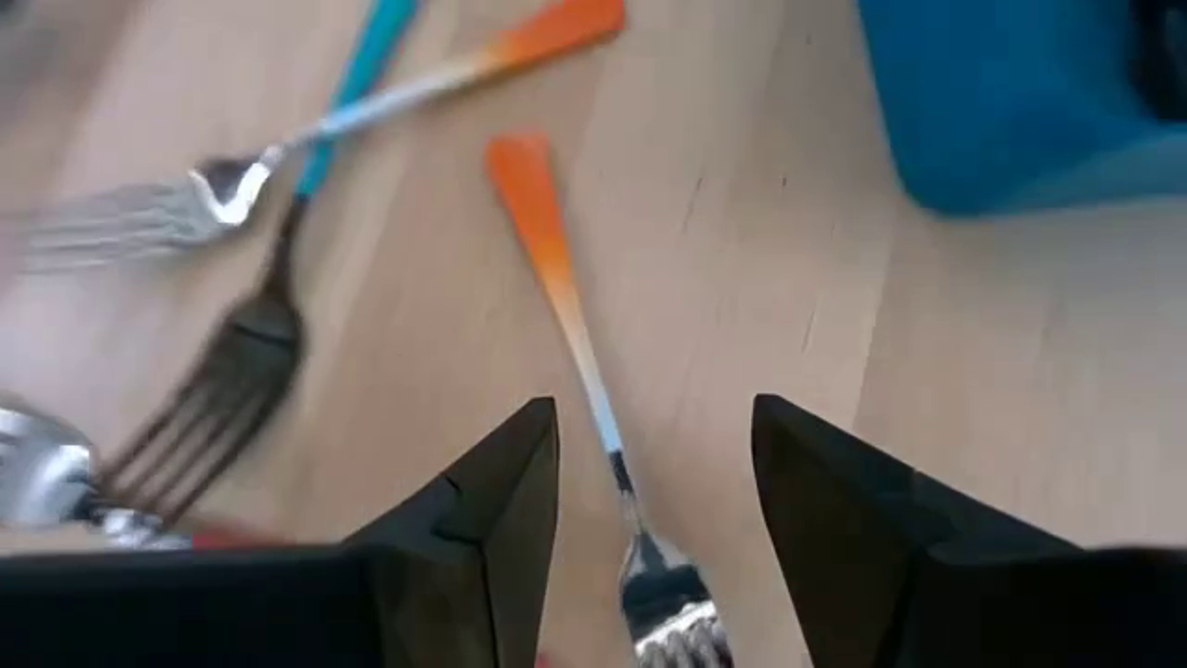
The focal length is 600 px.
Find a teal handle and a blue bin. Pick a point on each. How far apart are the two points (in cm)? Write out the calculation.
Teal handle: pixel (377, 34), depth ~ 17.8 cm
Blue bin: pixel (1028, 130), depth ~ 12.7 cm
Difference across the image ~ 16.3 cm
Depth difference = 17.8 - 12.7 = 5.1 cm
Straight-line distance = sqrt(difference across the image**2 + depth difference**2) = sqrt(16.3**2 + 5.1**2) = 17.1 cm
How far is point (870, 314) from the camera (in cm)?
16.7
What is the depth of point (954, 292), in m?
0.169
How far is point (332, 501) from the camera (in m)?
0.157
